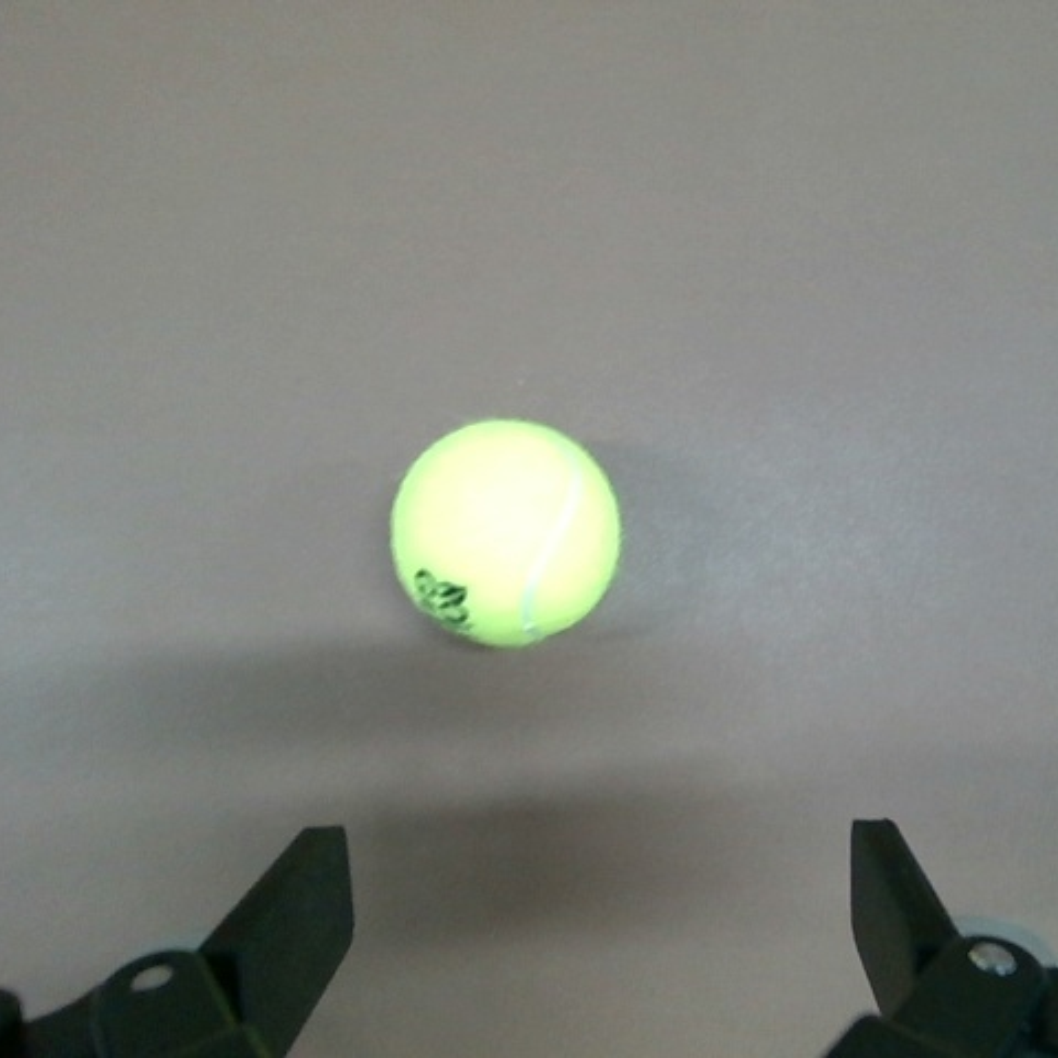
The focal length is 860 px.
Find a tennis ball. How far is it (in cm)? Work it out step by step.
Position in the image: (503, 512)
Edge pixels: (393, 534), (618, 534)
Apparent span = 618 - 393 = 225 px
True span ≈ 6.4 cm
Distance from the camera = focal length · true span / apparent span = 860 · 6.4 / 225 = 24.5 cm
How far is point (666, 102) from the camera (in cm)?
30.7
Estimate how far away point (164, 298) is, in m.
0.291
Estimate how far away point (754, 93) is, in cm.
30.9
